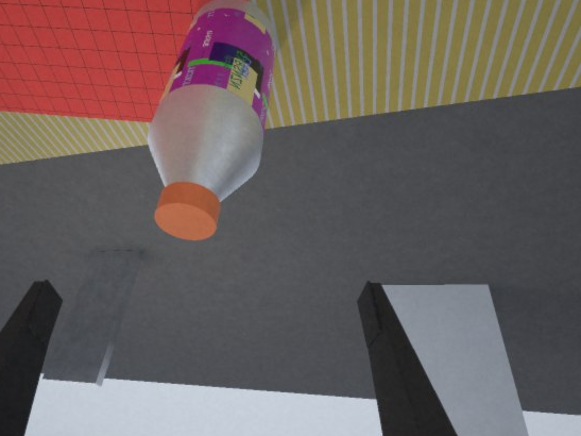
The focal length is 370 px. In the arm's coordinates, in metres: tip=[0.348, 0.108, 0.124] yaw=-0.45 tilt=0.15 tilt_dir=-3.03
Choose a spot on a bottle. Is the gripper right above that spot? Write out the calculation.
Bottle: at (212, 115)
Going straight down, the gripper lands at: (264, 7)
Error right in the image: about -0.014 m
Error up in the image: about 0.003 m
Image right, in the arm's axes = (cos(yaw), sin(yaw)) = (cos(-0.45), sin(-0.45)) = (0.900, -0.435)
Image up, in the arm's axes = (-sin(yaw), cos(yaw)) = (0.435, 0.900)
Move = error right * image right + error up * image up = -0.014 * (0.900, -0.435) + 0.003 * (0.435, 0.900) = (-0.011, 0.009) m
New position = tip + move = (0.348, 0.108) + (-0.011, 0.009) = (0.337, 0.117) m
Distance to move = sqrt((-0.011)^2 + 0.009^2) = 0.014 m
Lined up (within 0.02 m)? 0.014 < 0.02, so yes
